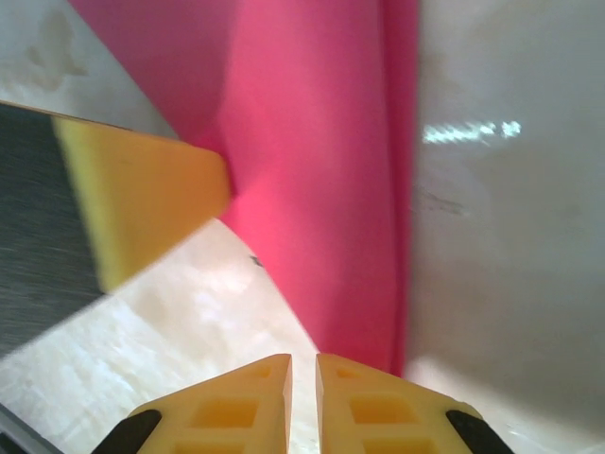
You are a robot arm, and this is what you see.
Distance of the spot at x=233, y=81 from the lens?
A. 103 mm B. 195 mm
A.

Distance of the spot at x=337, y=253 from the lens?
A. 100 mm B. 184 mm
A.

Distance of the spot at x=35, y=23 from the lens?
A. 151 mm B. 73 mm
A.

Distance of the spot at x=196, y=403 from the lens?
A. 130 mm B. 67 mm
B.

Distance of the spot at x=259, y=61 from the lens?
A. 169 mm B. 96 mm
B.

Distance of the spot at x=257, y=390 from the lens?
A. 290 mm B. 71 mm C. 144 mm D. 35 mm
B.

